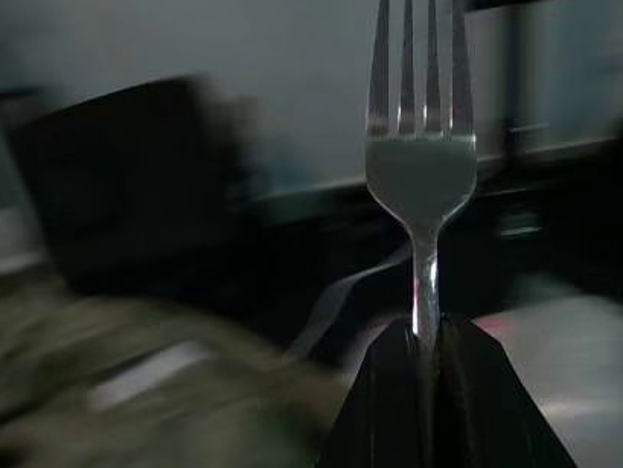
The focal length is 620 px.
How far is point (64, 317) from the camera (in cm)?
65.5
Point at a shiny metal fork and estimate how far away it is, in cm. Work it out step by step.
Location: (421, 173)
Opposite edges: (367, 178), (476, 178)
Span in the image = 476 - 367 = 109 px
True span: about 2.1 cm
Depth = focal length * true span / span in the image = 620 * 2.1 / 109 = 11.9 cm
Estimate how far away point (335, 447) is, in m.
0.075
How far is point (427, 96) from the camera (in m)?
0.132
